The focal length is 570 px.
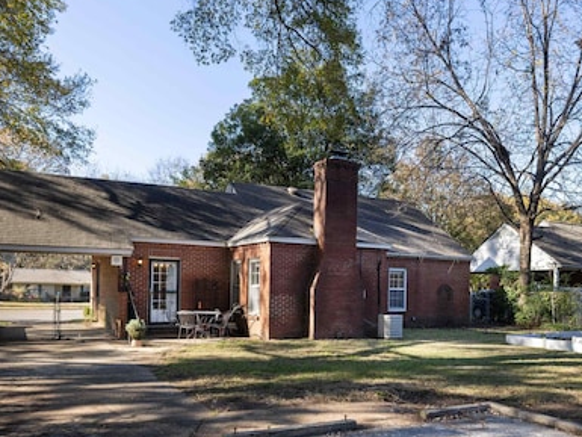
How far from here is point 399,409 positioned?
740cm

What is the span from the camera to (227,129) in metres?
36.1

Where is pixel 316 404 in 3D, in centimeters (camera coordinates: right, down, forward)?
(36, 255, 768)

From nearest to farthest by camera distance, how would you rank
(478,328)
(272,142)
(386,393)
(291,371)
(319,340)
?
(386,393), (291,371), (319,340), (478,328), (272,142)

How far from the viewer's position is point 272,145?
35.4 metres

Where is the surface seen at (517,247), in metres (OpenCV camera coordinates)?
(12.73, 1.61, 31.14)

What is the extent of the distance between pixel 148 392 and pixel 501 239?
91.8 feet

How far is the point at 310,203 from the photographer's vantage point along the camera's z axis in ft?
69.1

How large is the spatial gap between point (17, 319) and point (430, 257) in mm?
18359

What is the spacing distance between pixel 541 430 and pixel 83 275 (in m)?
58.8

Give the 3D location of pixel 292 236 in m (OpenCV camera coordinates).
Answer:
(0.06, 0.53, 16.31)

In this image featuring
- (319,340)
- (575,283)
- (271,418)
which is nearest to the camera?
(271,418)

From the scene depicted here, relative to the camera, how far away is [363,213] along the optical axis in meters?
23.4

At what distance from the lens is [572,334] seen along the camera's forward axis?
51.9ft

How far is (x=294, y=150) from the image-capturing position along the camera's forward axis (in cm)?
1713

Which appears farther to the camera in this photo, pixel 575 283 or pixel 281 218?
pixel 575 283

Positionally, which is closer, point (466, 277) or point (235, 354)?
point (235, 354)

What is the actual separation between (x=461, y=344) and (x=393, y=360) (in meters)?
4.22

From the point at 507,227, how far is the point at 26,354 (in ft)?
85.9

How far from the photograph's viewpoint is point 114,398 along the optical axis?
831 cm

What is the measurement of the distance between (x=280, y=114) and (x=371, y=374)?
5.24 m

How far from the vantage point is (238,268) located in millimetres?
18644

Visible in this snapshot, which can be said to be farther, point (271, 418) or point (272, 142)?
point (272, 142)
